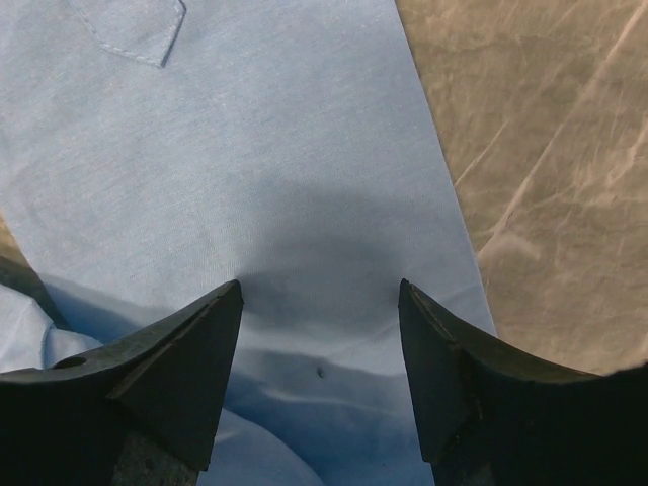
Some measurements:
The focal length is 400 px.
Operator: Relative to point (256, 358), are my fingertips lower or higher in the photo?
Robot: higher
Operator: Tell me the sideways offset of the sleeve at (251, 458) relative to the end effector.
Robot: 1.1in to the left
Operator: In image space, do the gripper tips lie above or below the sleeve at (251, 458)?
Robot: above
